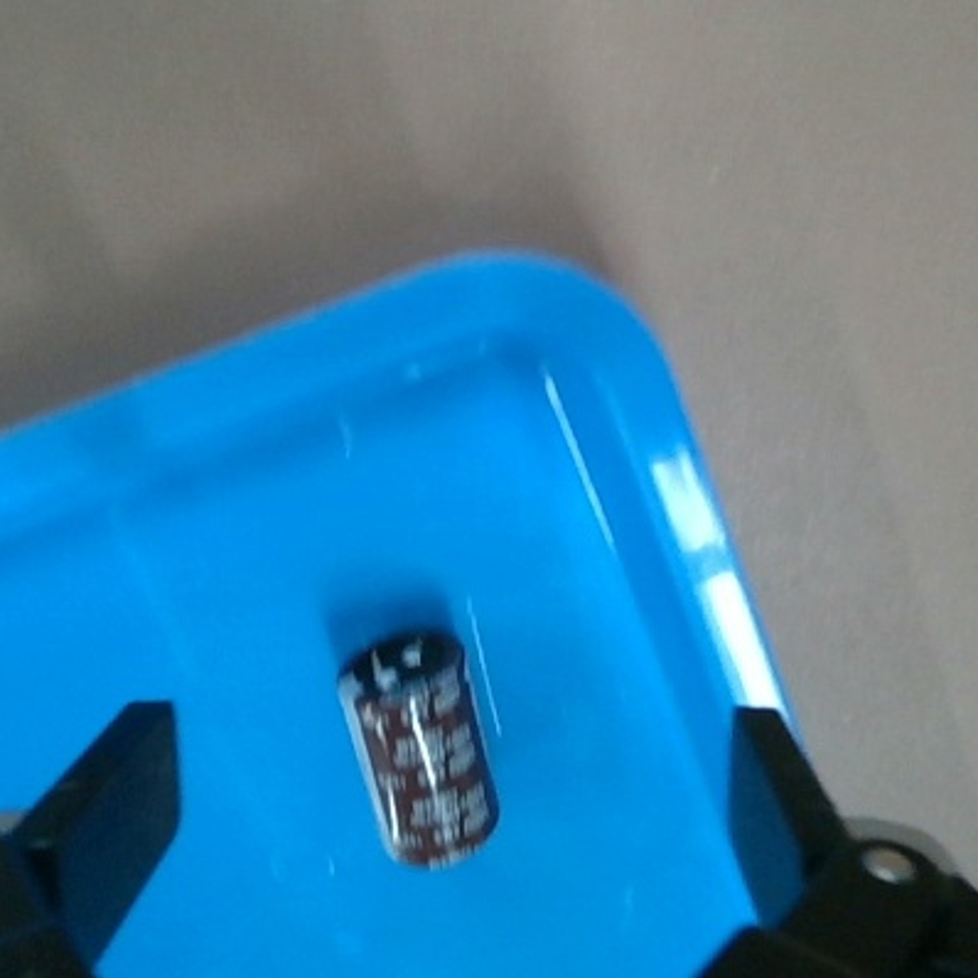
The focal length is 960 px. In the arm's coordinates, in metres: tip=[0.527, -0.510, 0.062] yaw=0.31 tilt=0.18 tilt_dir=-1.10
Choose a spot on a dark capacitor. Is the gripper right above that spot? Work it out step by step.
Dark capacitor: pixel (421, 755)
Where the gripper would land: (462, 587)
Error right in the picture ≈ -0.009 m
Error up in the picture ≈ -0.027 m
Picture right, in the arm's axes = (cos(yaw), sin(yaw)) = (cos(0.31), sin(0.31)) = (0.952, 0.305)
Picture up, in the arm's axes = (-sin(yaw), cos(yaw)) = (-0.305, 0.952)
Move = error right × picture right + error up × picture up = -0.009 × (0.952, 0.305) + (-0.027) × (-0.305, 0.952) = (0.000, -0.028) m
Target = tip + move = (0.527, -0.510) + (0.000, -0.028) = (0.527, -0.538) m
Distance to move = √(0.000² + (-0.028)²) = 0.028 m
Lined up (within 0.02 m)? 0.028 ≥ 0.02, so no
